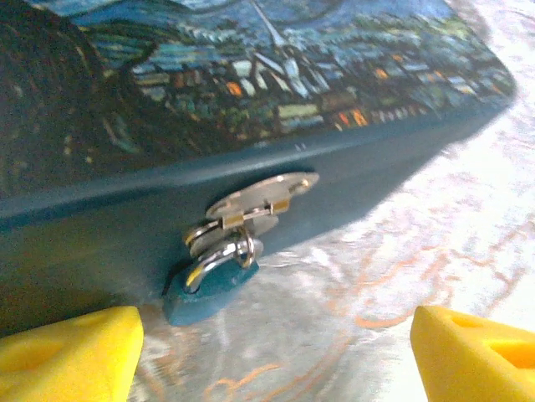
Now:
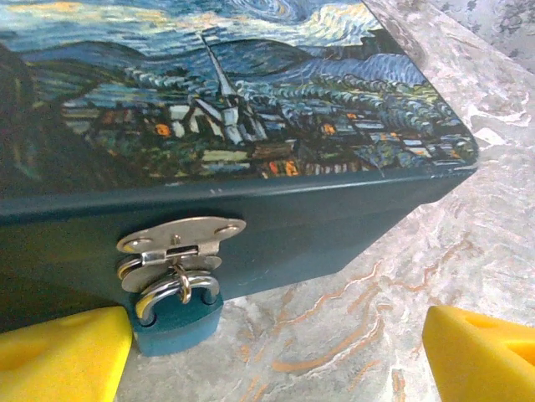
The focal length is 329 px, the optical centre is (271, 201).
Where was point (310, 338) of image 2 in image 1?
[387, 300]
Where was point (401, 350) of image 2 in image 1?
hidden
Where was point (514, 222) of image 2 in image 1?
out of view
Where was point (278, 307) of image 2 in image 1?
[358, 270]
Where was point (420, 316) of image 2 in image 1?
[486, 289]
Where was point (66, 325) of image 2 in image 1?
on the gripper
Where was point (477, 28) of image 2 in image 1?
out of view
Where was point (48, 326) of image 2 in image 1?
on the gripper
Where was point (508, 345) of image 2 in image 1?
on the gripper
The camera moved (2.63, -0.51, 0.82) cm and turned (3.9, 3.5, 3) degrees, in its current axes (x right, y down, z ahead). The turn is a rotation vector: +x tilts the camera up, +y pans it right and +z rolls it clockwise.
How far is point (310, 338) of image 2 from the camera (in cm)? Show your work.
Match in image 1: (387, 300)
Lens distortion: small
Without the rotation = (387, 300) rotated by (-3.9, -3.5, -3) degrees = (373, 317)
Shift in x = 373 − 310 = 63 px
Pixels from centre = 373 − 271 = 102 px
Depth = (focal length × move right − pixels from centre × move ahead) / shift = (329 × 2.63 − 102 × 0.82) / 63 = (865.27 − 83.64) / 63 = 781.63 / 63 = 12.4 cm
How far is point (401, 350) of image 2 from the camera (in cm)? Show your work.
Match in image 1: hidden, so can't triangulate
Depth by eye ≈ 13.3 cm
